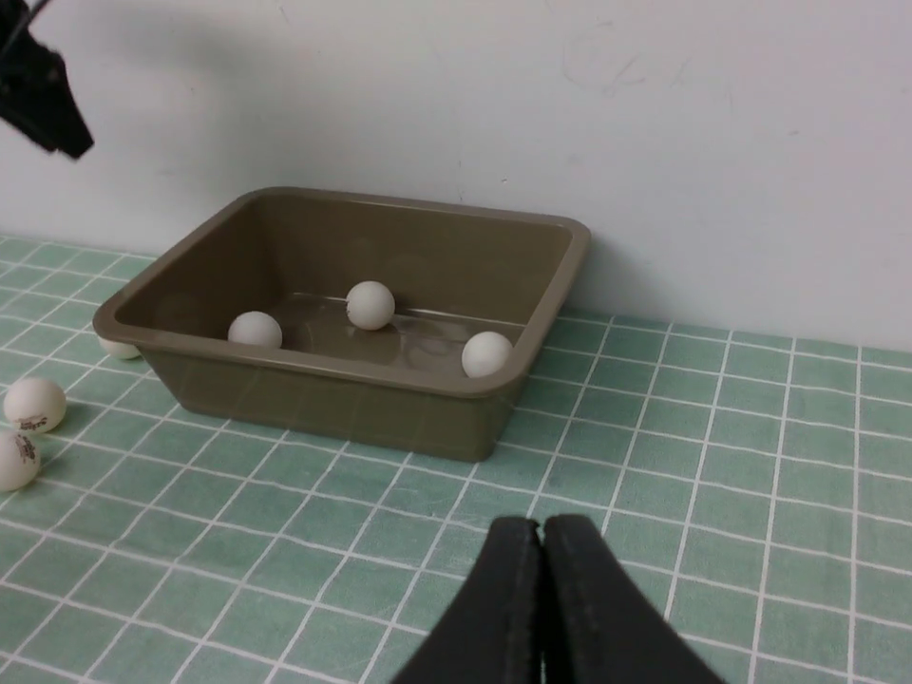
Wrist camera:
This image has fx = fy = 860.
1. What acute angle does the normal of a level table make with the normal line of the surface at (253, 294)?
81 deg
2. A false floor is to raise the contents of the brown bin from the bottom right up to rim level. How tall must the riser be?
3.6 inches
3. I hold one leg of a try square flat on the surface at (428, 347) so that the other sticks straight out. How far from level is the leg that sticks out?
89 deg
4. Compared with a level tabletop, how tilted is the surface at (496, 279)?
86 deg
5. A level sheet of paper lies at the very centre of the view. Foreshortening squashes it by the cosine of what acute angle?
56 deg
